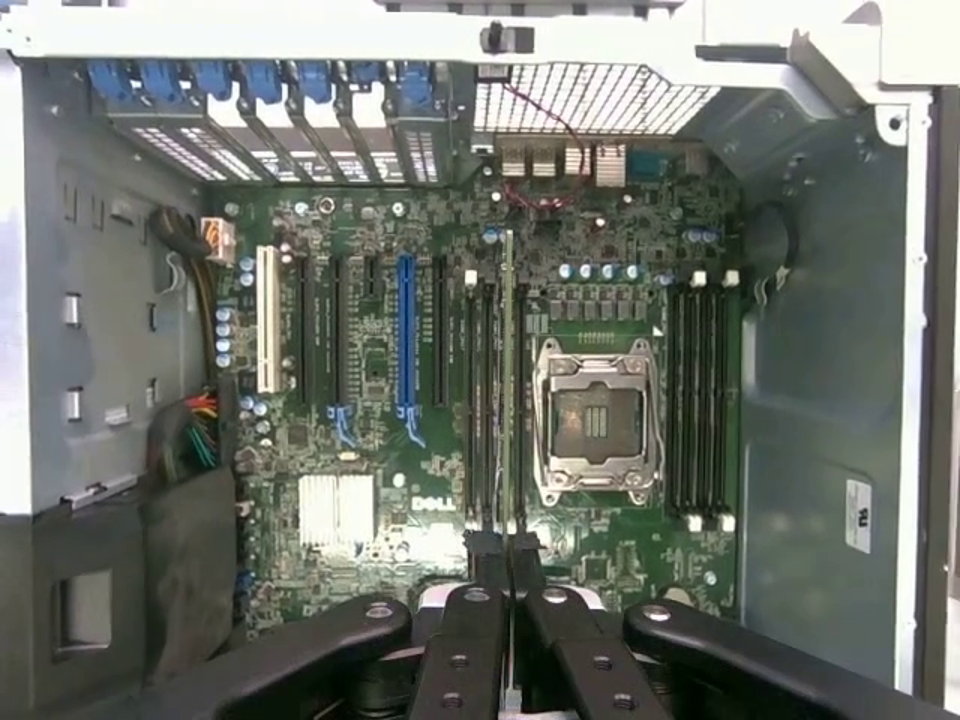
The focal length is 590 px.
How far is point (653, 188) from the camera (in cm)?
36.4
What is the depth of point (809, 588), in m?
0.293
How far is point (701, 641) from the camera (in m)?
0.092
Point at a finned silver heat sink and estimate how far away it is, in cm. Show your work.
Position in the image: (336, 510)
Endpoints: (336, 476), (336, 552)
Span in the image = 552 − 476 = 76 px
Physical span ≈ 4.8 cm
Depth = focal length × physical span ÷ span in the image = 590 × 4.8 ÷ 76 = 37.3 cm
